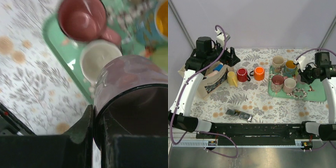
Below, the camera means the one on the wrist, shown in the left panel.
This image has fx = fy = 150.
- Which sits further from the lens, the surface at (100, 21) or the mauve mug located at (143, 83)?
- Depth comparison of the mauve mug located at (143, 83) and the surface at (100, 21): the farther is the surface at (100, 21).
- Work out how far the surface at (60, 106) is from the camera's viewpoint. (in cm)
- The distance from the camera to the surface at (60, 106) is 41.5 cm.
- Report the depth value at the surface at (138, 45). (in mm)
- In camera coordinates, the surface at (138, 45) has a depth of 392 mm.
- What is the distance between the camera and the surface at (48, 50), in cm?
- Looking through the camera, the surface at (48, 50) is about 38.9 cm away.
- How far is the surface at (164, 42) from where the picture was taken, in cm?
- The range from the camera to the surface at (164, 42) is 28.9 cm.
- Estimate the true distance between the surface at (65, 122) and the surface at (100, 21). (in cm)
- The direct distance between the surface at (65, 122) and the surface at (100, 21) works out to 27.9 cm.
